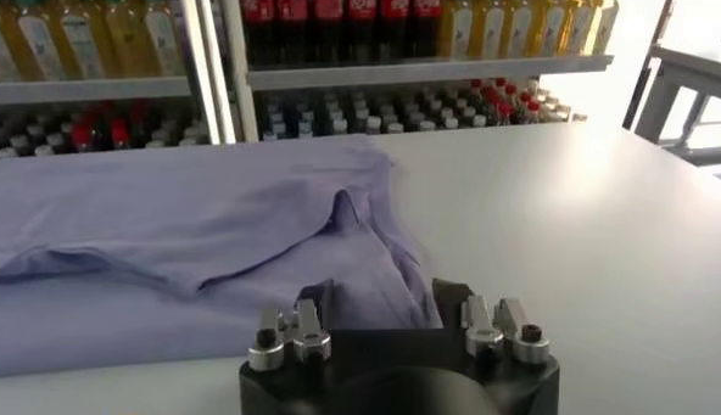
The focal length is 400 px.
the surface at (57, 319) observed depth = 8.3in
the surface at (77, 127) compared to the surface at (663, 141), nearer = The surface at (77, 127)
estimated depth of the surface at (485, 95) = 43.2in
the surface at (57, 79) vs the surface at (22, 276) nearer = The surface at (22, 276)
